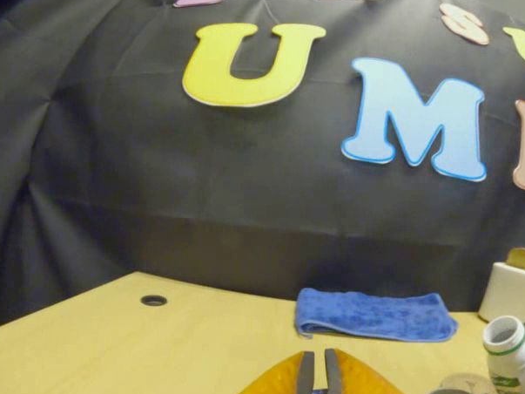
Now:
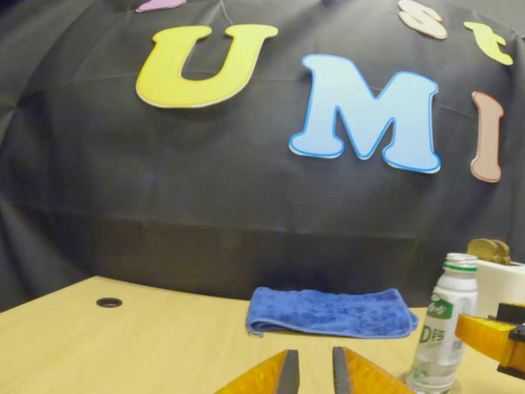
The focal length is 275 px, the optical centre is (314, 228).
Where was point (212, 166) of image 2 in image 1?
[263, 167]
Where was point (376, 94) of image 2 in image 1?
[425, 100]
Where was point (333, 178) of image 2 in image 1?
[384, 183]
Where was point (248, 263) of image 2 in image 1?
[296, 264]
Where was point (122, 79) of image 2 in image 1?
[166, 75]
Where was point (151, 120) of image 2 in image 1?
[200, 118]
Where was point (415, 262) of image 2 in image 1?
[457, 268]
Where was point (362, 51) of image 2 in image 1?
[409, 56]
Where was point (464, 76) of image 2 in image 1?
[507, 83]
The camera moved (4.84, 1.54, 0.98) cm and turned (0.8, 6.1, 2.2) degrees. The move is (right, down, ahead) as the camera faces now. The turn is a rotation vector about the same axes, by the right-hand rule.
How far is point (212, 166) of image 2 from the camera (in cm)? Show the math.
Same point in image 1: (263, 167)
Lens distortion: too large to triangulate
Depth by eye ≈ 58.9 cm
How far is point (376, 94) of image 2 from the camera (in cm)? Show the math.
Same point in image 1: (425, 100)
Lens distortion: too large to triangulate
Depth by eye ≈ 63.3 cm
